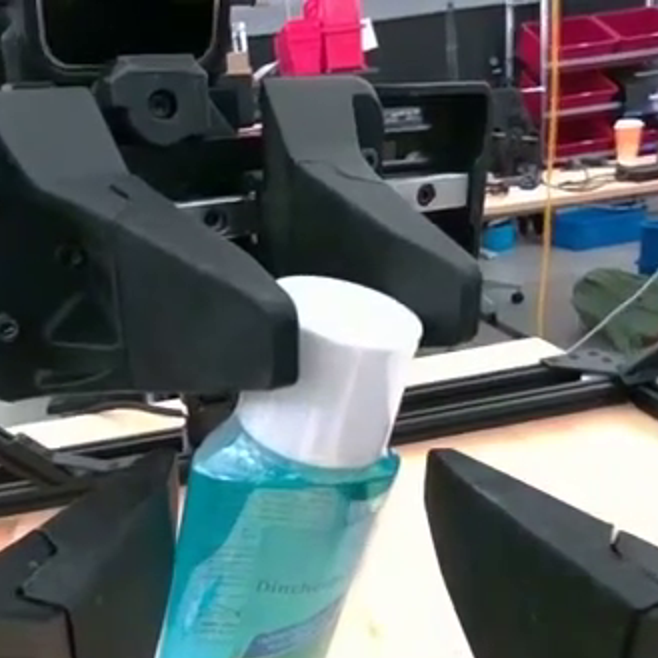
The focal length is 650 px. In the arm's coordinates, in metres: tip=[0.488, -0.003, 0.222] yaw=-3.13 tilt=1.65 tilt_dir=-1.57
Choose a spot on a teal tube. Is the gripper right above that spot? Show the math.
Teal tube: at (267, 581)
Where the gripper would land: below the image
Offset right in the image ≈ -0.007 m
Offset up in the image ≈ -0.016 m (measured parallel to the ground, though from here the point appears above the landing spot)
Image right, in the arm's axes = (cos(yaw), sin(yaw)) = (cos(-3.13), sin(-3.13)) = (-1.000, -0.012)
Image up, in the arm's axes = (-sin(yaw), cos(yaw)) = (0.012, -1.000)
Move = offset right × image right + offset up × image up = -0.007 × (-1.000, -0.012) + (-0.016) × (0.012, -1.000) = (0.007, 0.016) m
Target = tip + move = (0.488, -0.003) + (0.007, 0.016) = (0.495, 0.013) m
Distance to move = √(0.007² + 0.016²) = 0.017 m
Lined up (within 0.02 m)? 0.017 < 0.02, so yes
